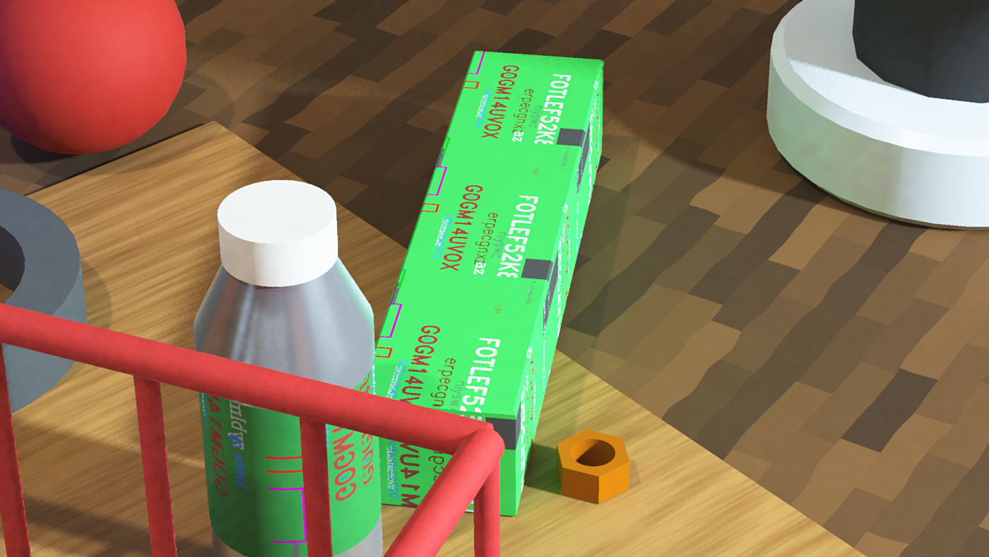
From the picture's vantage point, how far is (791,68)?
2.857 feet

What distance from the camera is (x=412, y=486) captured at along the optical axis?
2.367 ft

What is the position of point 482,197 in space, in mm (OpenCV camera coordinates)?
(-4, -25, 794)

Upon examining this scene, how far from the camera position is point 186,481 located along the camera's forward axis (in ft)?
2.418

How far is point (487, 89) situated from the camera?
85.0 cm

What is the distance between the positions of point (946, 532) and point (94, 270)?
28.8 cm

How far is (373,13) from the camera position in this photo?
0.979 meters

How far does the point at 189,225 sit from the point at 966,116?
0.259m

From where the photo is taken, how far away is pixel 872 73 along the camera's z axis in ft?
2.844

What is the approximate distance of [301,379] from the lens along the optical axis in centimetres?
61.2

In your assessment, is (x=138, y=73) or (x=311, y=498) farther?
(x=138, y=73)

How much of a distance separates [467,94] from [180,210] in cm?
10.4

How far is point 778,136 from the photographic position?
0.884m

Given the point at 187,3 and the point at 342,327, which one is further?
the point at 187,3

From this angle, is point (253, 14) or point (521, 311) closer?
point (521, 311)

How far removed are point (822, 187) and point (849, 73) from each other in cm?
4.0

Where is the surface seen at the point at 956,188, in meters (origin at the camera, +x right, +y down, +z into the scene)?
(0.151, -0.029, 0.837)
